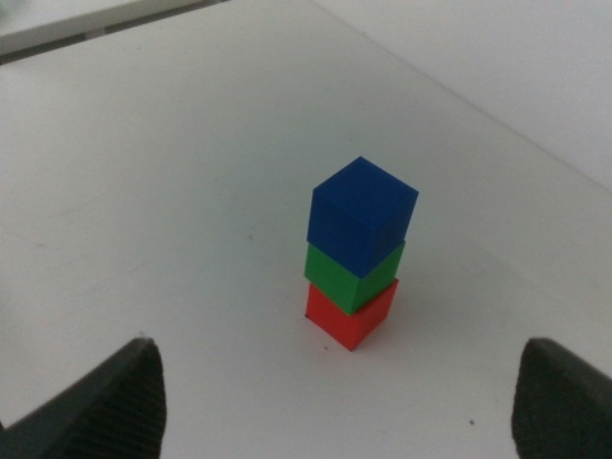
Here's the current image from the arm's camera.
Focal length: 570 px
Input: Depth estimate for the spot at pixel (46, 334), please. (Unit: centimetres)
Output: 43.5 centimetres.
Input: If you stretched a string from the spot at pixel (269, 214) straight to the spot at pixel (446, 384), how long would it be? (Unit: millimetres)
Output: 220 millimetres.
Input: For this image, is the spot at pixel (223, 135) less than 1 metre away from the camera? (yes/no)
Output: Yes.
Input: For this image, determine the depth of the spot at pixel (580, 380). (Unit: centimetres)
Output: 9.6 centimetres.
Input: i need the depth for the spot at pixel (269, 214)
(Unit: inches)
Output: 21.5 inches.
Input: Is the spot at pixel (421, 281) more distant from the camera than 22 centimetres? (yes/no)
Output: Yes.
